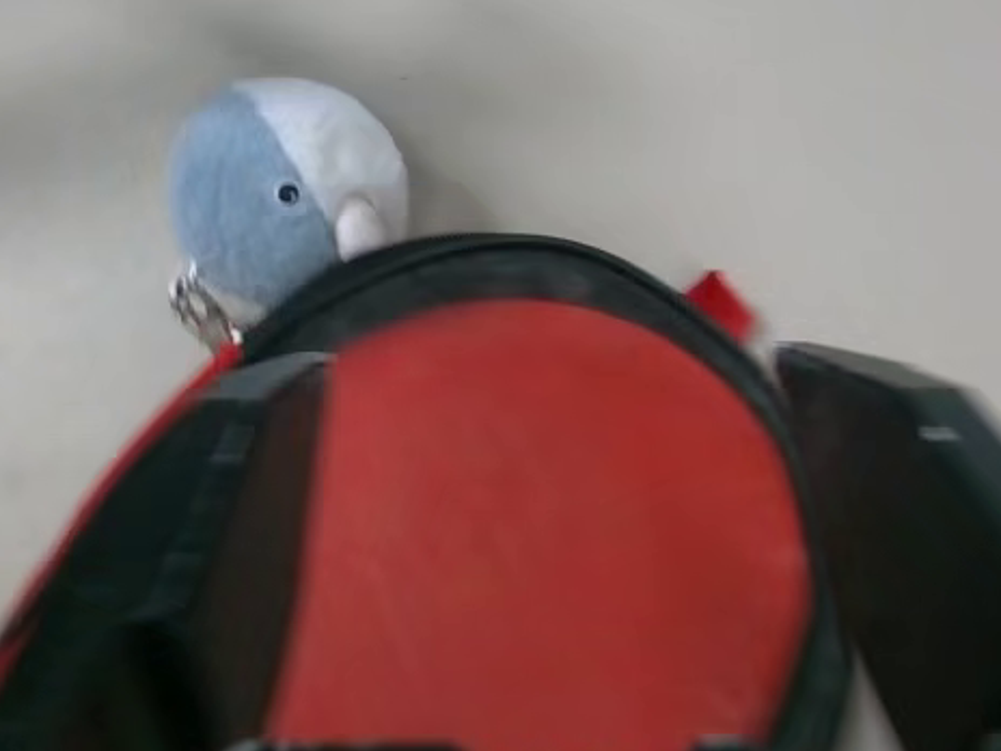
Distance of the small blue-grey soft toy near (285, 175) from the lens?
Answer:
23.4 cm
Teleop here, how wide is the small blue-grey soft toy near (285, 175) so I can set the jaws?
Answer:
6.7 cm
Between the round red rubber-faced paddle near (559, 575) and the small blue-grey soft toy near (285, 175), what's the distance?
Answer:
12.6 cm
